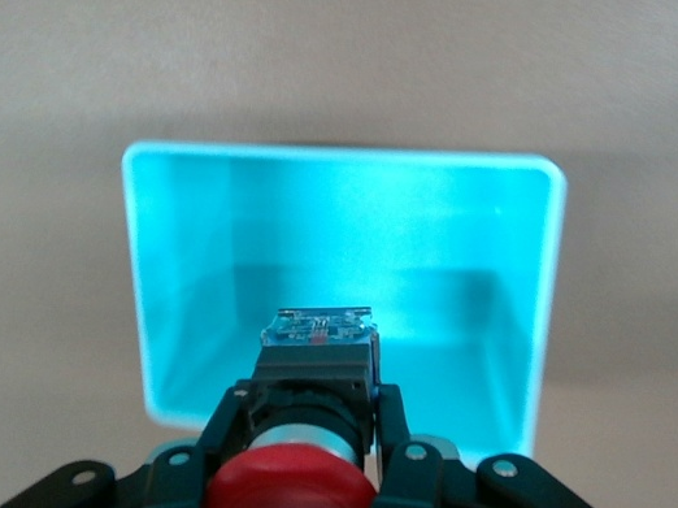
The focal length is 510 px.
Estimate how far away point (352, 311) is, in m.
0.17
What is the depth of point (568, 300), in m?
0.22
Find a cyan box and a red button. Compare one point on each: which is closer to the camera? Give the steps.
Cyan box: pixel (444, 233), depth ≈ 22.5 cm
Red button: pixel (291, 493), depth ≈ 9.6 cm
Compare the depths: 9.6 < 22.5
Closer to the camera: red button
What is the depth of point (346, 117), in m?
0.22
